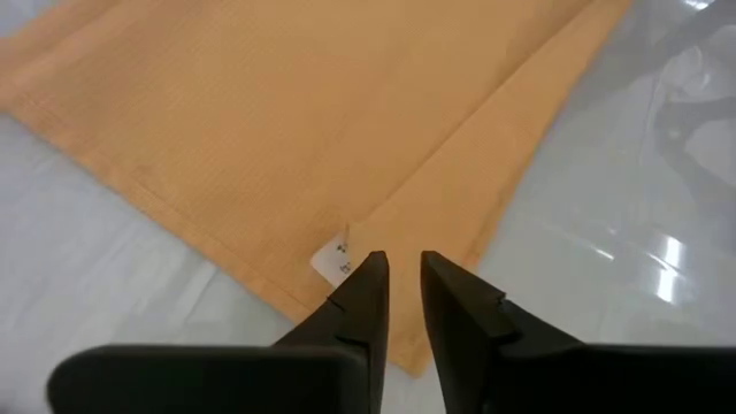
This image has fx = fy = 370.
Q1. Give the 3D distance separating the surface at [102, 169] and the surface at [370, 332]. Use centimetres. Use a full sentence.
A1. The segment joining the surface at [102, 169] and the surface at [370, 332] has a length of 25 cm.

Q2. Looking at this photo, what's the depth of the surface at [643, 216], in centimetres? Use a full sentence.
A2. The depth of the surface at [643, 216] is 36 cm.

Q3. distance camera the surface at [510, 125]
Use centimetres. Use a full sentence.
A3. The distance between the camera and the surface at [510, 125] comes out to 34 cm.

